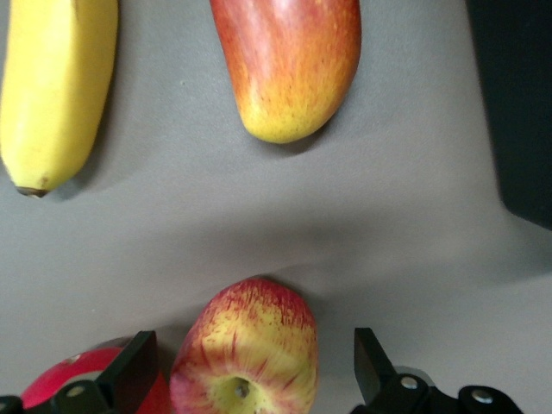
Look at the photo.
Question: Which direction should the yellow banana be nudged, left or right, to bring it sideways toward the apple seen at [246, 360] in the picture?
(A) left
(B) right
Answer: (B) right

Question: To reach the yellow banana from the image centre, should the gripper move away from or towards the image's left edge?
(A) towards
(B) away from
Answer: (A) towards

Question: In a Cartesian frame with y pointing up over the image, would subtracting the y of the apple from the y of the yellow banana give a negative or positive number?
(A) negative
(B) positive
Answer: (B) positive

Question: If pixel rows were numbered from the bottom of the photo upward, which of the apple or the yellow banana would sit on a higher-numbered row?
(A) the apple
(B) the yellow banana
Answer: (B) the yellow banana

